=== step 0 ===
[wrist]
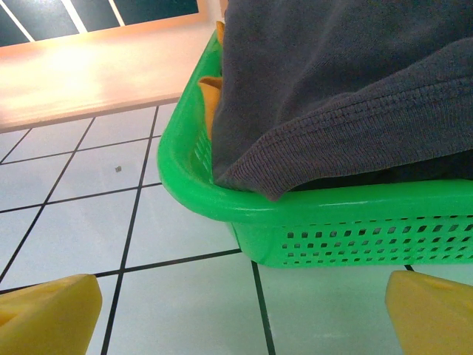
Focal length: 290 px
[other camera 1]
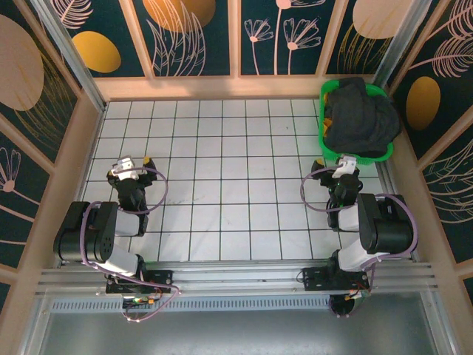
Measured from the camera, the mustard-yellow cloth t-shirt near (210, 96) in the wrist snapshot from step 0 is 20.1 cm away.
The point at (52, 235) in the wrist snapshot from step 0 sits 26.0 cm from the camera.
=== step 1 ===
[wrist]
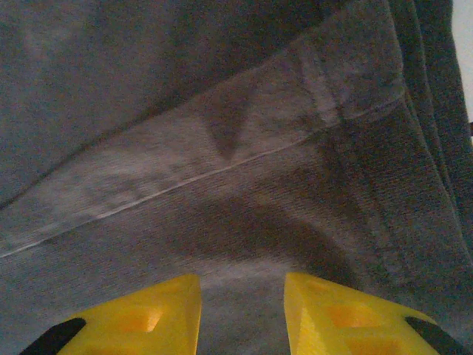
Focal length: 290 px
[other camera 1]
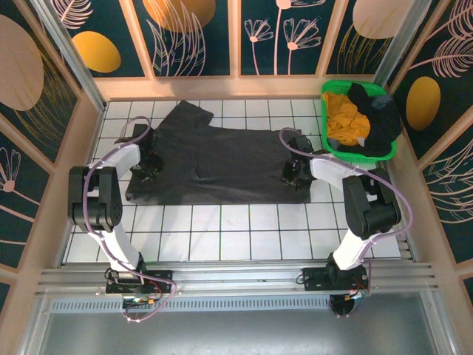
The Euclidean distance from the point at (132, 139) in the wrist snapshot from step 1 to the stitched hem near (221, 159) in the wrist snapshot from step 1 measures 3.4 cm.
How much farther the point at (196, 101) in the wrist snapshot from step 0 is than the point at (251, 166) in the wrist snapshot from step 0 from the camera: 8.6 cm.
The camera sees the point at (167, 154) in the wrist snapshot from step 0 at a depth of 15.2 cm.
